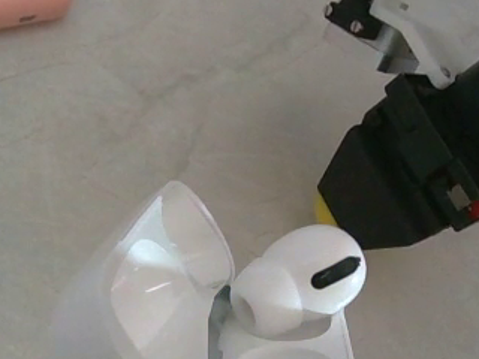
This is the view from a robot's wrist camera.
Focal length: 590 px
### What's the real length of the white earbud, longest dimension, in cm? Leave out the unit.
2.2

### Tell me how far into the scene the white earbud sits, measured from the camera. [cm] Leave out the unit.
9.1

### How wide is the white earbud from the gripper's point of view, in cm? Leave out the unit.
1.4

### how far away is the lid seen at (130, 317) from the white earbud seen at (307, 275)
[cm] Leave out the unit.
3.3

